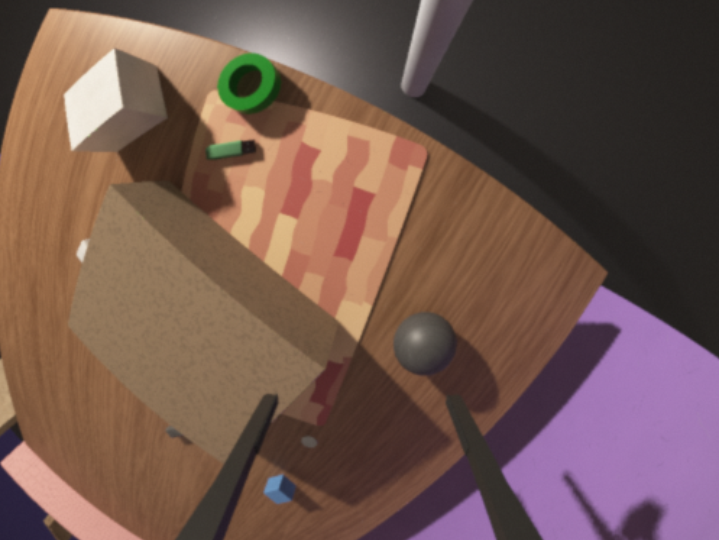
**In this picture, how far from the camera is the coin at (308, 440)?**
34.6cm

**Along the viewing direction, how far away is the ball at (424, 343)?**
24.7cm

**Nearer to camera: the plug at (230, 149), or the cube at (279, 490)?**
the plug

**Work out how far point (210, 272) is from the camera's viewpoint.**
21.2cm

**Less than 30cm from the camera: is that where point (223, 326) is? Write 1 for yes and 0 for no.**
1

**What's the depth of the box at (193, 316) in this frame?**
21.4cm

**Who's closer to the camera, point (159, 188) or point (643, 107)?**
point (159, 188)

